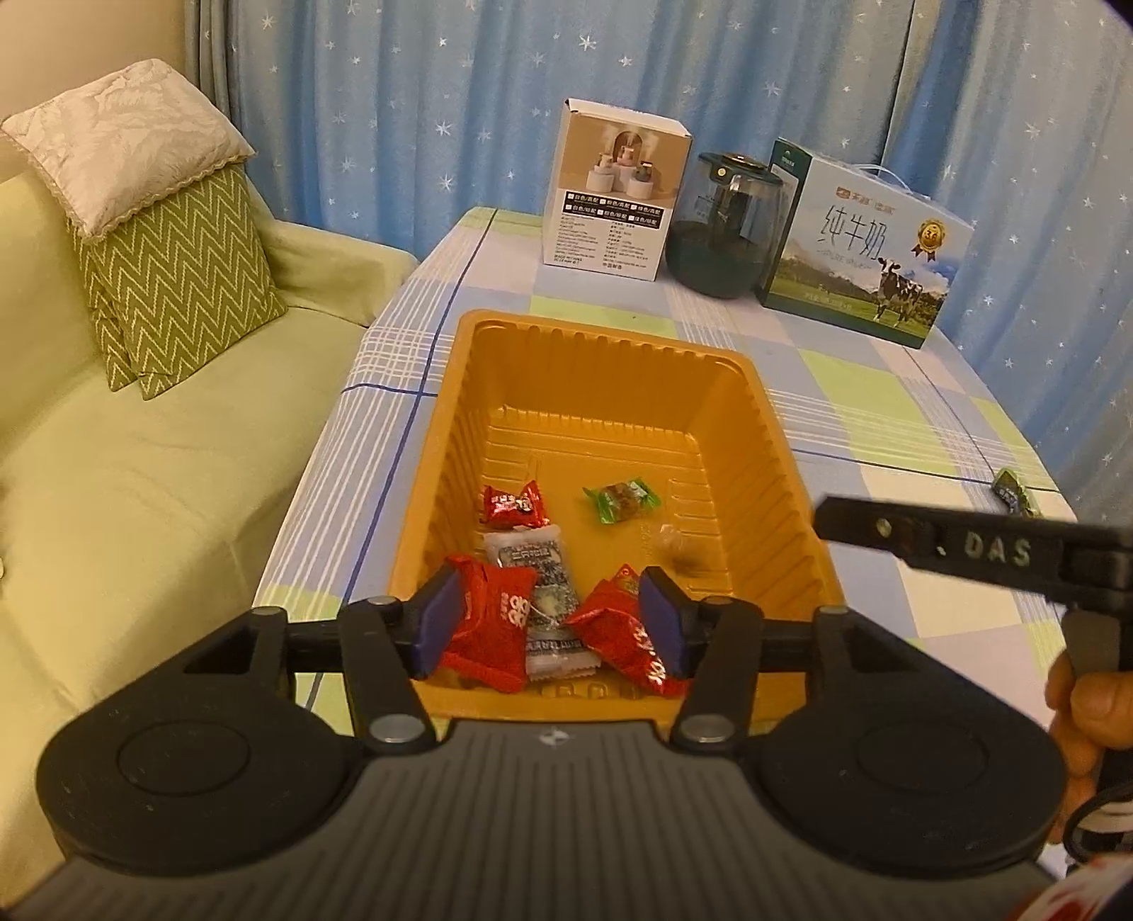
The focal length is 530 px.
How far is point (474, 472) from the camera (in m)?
0.312
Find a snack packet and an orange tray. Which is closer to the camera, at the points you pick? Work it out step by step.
Snack packet: pixel (619, 500), depth: about 31.7 cm
Orange tray: pixel (568, 407), depth: about 38.4 cm
Compare the depths: 31.7 < 38.4
Closer: snack packet
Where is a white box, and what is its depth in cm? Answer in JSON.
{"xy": [619, 161], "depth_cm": 49.3}
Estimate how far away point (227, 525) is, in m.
0.655
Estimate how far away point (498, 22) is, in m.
0.696
